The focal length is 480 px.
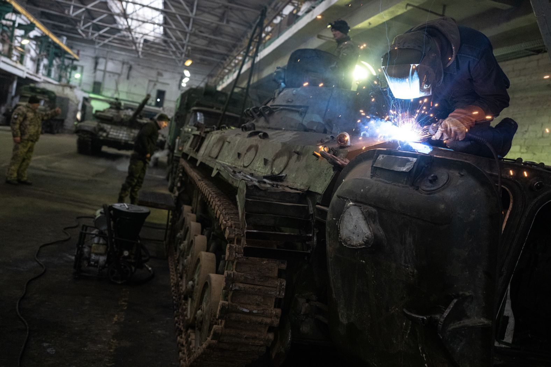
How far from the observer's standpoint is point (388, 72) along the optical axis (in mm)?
3191

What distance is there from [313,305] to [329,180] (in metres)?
0.85

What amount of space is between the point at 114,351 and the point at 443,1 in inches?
262

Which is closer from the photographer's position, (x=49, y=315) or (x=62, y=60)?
(x=49, y=315)

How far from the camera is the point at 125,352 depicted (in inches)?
155

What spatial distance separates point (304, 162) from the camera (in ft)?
11.5

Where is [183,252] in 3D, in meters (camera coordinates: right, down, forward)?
(-1.12, 0.84, 5.87)

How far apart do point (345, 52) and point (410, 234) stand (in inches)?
173

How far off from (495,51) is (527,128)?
4.17 feet

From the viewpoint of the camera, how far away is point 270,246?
2.91 m

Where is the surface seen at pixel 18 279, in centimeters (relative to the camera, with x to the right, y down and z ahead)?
(-266, 100, 499)

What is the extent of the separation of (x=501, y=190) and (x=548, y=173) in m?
0.33

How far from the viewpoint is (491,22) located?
732 cm

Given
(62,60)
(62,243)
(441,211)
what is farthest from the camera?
(62,60)

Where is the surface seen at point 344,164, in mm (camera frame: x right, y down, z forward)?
(417, -117, 2928)

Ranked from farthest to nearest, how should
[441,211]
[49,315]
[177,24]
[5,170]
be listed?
[177,24], [5,170], [49,315], [441,211]

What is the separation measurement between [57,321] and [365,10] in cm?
790

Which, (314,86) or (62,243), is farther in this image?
(62,243)

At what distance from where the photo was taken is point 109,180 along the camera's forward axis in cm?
1367

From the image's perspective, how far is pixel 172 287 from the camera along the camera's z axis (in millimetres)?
5664

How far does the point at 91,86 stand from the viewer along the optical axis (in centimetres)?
4088

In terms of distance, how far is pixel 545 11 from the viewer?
3432 millimetres

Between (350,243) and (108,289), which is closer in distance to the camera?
(350,243)
